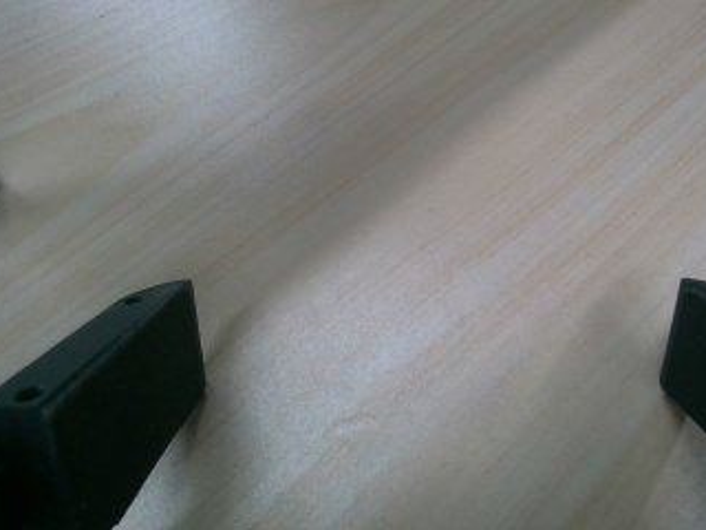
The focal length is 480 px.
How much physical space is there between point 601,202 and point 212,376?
0.12 m

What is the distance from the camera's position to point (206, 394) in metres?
0.11

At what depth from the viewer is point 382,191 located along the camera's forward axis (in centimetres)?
14.9

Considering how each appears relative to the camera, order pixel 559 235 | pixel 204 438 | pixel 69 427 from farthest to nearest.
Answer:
pixel 559 235, pixel 204 438, pixel 69 427

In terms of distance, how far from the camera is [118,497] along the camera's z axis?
72 mm

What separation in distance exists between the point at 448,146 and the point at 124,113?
0.11 meters

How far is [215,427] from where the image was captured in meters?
0.10

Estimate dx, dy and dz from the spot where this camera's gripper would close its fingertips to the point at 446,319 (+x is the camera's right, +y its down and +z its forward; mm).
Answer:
(9, 7, 18)

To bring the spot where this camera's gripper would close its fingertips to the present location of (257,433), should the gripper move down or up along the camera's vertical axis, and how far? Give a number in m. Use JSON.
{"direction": "down", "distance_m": 0.035}

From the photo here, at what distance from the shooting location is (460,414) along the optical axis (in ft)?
0.39

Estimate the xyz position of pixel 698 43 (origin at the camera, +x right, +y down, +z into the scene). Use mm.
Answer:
(128, -82, 168)

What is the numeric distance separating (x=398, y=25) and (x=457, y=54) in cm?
2.6

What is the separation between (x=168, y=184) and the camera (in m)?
0.16

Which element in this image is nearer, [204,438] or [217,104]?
[204,438]

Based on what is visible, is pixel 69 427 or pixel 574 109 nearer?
pixel 69 427

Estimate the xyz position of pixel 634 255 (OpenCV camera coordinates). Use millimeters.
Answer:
(82, -3, 134)

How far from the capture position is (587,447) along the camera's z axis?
11.3cm

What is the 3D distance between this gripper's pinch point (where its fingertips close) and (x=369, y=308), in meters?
0.02

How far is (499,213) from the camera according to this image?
14.3 centimetres

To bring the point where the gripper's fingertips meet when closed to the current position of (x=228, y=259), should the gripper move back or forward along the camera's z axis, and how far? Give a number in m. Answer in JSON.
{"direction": "forward", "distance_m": 0.031}

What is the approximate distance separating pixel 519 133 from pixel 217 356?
11.7 cm

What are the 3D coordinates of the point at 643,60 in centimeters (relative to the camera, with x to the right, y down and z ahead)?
(10.5, -7.4, 16.5)

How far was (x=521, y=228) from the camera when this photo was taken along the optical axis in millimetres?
140

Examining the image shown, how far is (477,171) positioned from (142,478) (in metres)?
0.12

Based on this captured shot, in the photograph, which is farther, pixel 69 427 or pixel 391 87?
pixel 391 87

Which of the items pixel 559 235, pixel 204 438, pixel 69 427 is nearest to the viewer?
pixel 69 427
